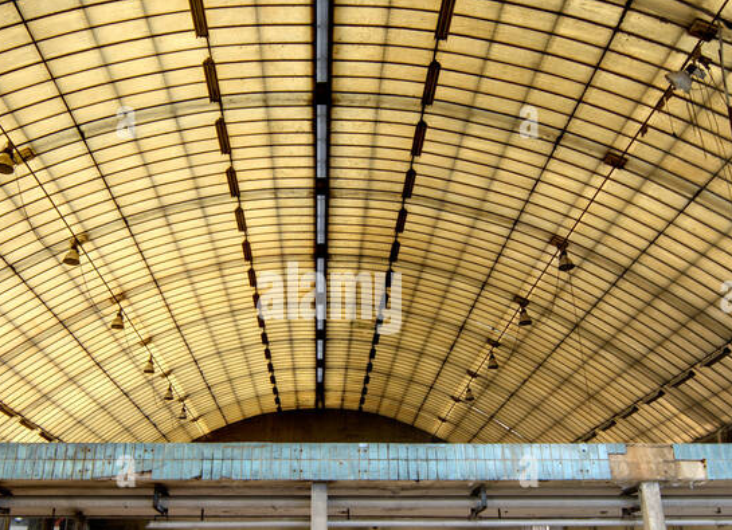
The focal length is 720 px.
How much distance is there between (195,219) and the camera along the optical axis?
107 ft

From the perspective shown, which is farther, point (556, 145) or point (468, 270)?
point (468, 270)

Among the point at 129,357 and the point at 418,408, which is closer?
the point at 129,357

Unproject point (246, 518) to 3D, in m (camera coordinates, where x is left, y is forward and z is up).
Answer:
(3.14, 17.80, -6.64)

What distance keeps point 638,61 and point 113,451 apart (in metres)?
18.5

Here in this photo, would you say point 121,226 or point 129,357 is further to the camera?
point 129,357

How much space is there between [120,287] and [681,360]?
26244mm

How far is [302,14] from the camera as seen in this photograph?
23.5 metres

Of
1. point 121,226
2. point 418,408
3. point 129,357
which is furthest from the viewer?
point 418,408

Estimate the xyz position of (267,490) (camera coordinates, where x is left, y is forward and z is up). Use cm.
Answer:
(226, 1565, -517)

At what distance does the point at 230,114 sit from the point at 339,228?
29.5ft

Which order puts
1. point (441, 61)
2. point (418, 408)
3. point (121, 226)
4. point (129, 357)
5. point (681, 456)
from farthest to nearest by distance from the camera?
point (418, 408), point (129, 357), point (121, 226), point (441, 61), point (681, 456)

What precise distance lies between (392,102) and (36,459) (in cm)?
1803

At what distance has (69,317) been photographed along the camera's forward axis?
114 feet

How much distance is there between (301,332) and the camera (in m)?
43.3

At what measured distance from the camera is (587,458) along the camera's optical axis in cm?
1471

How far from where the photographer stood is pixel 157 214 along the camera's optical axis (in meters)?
31.4

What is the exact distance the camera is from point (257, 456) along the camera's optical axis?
1456cm

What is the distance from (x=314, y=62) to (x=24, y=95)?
375 inches

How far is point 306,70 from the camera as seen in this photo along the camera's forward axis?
1020 inches

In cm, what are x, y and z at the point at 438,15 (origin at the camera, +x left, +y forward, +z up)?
(-210, 2327, 739)

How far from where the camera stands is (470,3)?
22722mm

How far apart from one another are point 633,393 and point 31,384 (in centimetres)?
3130
